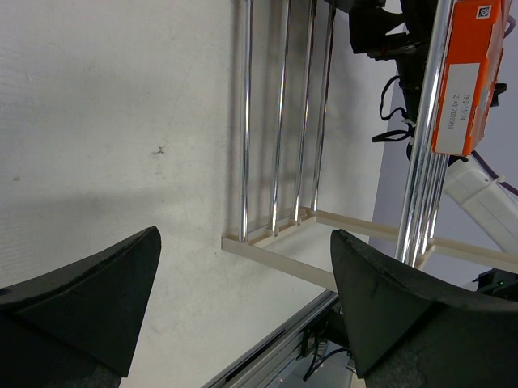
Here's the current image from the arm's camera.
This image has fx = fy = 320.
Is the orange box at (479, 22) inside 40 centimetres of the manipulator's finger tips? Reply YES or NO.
YES
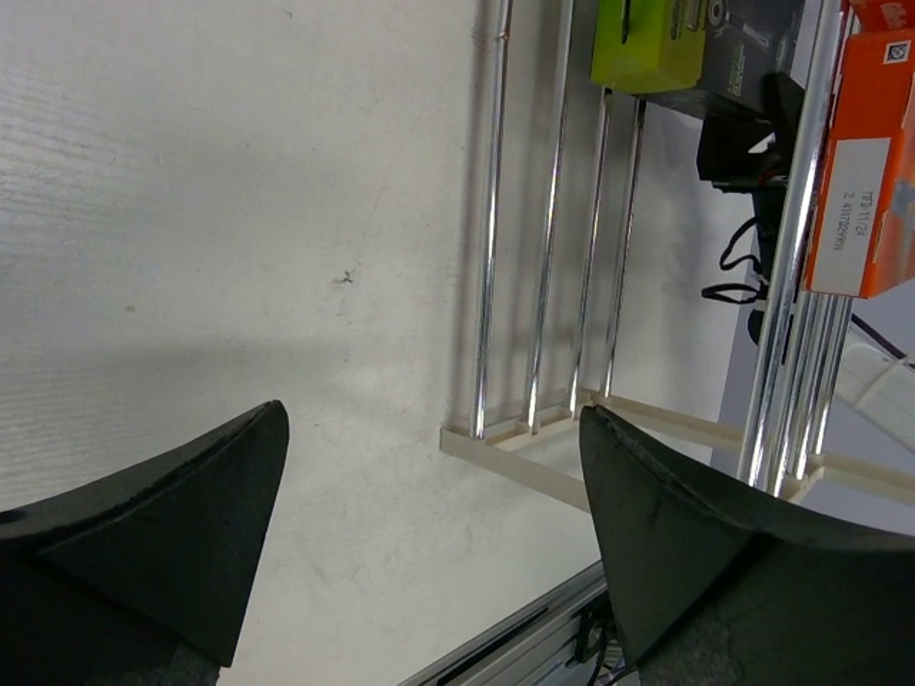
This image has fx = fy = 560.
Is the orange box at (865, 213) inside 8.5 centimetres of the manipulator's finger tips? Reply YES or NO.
NO
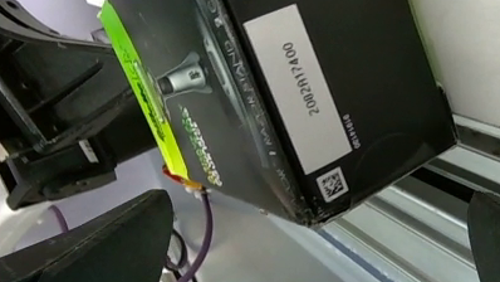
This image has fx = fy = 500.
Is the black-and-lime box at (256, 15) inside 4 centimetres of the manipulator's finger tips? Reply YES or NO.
NO
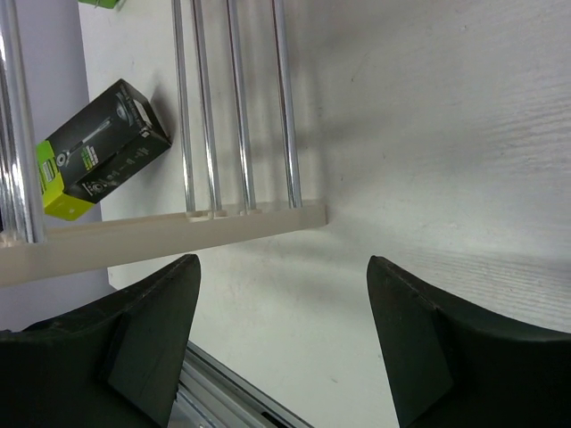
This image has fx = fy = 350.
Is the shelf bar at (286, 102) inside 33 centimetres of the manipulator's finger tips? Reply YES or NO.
YES
